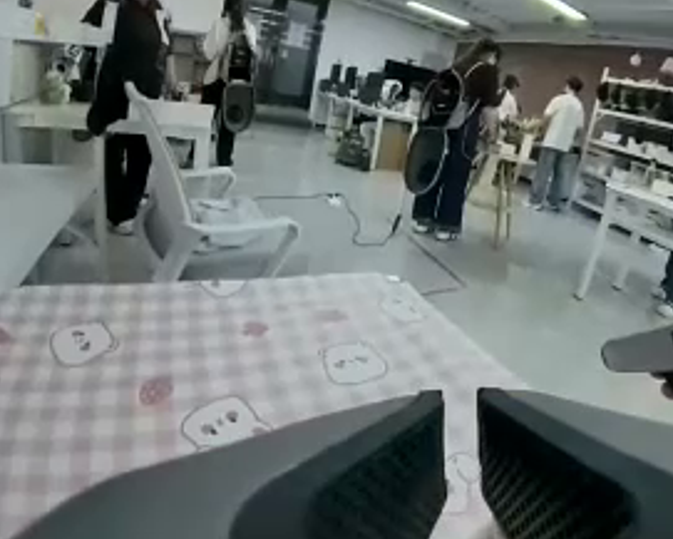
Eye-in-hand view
* **depth reading for the surface at column 338, row 150:** 4.63 m
* **range to the surface at column 244, row 167:** 3.78 m
* **camera range to the surface at column 587, row 135:** 3.72 m
* **the surface at column 582, row 157 depth from viewpoint:** 3.83 m
* **distance camera to the surface at column 187, row 418:** 0.39 m
* **the surface at column 535, row 346 depth value:** 1.63 m
